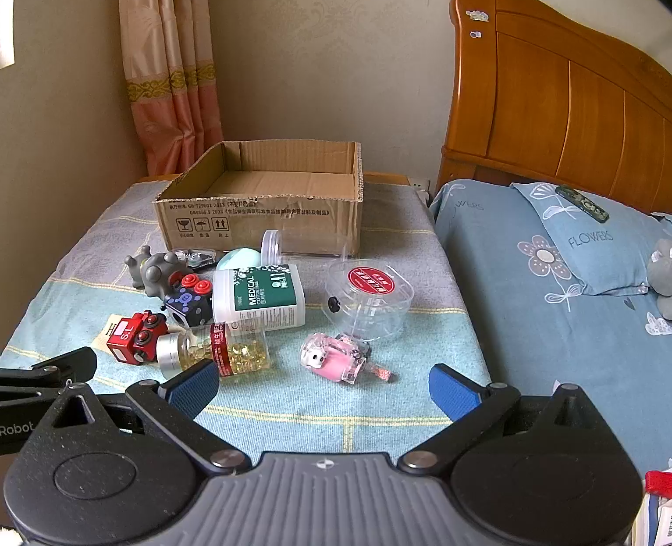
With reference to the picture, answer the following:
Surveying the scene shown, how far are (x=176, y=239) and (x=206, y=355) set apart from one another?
0.21m

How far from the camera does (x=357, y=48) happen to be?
844mm

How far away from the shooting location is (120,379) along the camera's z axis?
0.24 m

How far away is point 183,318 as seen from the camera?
0.933 ft

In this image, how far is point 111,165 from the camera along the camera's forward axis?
0.69 meters

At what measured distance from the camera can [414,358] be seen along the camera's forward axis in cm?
28.9

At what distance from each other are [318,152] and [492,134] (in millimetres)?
554

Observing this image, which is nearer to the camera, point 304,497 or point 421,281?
point 304,497

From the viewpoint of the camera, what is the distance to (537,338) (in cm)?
44.8

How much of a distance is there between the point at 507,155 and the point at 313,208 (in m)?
0.74

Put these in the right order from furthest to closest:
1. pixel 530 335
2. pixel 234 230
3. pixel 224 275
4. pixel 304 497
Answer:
pixel 530 335 > pixel 234 230 > pixel 224 275 > pixel 304 497

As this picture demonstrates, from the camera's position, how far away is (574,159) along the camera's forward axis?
2.535 feet

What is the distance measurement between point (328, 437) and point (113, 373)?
0.688 feet

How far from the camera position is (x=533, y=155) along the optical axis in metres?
0.79

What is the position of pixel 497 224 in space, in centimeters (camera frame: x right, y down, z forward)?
(37.9, -11.6, 69.7)

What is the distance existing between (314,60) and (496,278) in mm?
834

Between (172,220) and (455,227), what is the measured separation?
613mm

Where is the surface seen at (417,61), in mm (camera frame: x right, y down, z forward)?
(260, -665, 847)

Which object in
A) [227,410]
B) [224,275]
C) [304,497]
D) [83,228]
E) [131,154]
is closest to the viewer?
[304,497]

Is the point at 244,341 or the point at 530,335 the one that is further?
the point at 530,335

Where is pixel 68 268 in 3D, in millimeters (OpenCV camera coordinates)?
(-385, -12, 356)

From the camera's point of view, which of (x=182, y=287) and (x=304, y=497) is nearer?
(x=304, y=497)

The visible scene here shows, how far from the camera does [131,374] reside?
0.818ft
